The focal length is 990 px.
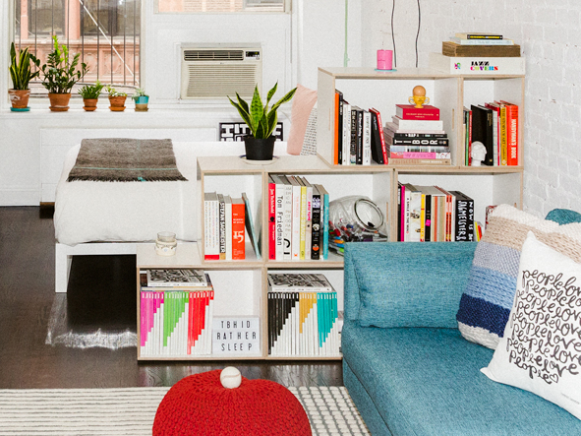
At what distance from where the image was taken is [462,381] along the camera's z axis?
275 centimetres

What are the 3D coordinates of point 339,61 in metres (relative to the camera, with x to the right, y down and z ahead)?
(0.34, -1.09, 6.92)

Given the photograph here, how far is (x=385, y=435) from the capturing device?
9.55 ft

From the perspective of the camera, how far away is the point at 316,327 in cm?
396

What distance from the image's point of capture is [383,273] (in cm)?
320

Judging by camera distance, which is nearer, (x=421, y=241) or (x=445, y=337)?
(x=445, y=337)

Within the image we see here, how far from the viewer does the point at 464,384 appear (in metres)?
2.73

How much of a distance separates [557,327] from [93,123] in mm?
4436

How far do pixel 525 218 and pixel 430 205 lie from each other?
91cm

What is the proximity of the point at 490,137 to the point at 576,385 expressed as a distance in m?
1.64

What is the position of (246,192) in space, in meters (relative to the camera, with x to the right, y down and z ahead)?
(-0.19, -0.11, 4.23)

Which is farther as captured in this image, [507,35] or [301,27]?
[301,27]

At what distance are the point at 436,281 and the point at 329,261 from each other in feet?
2.70

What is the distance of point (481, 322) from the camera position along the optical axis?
3.01m

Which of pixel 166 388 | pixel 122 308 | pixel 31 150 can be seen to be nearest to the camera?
pixel 166 388

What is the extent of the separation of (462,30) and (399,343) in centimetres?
221

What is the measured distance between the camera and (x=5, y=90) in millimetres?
6623

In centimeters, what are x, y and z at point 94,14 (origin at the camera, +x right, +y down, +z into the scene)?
(-138, -144, 682)

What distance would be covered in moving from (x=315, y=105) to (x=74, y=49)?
3171mm

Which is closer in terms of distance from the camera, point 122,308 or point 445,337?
point 445,337

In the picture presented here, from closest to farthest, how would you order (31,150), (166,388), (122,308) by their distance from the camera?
(166,388), (122,308), (31,150)

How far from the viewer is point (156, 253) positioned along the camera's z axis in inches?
159

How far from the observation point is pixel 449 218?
13.1 feet
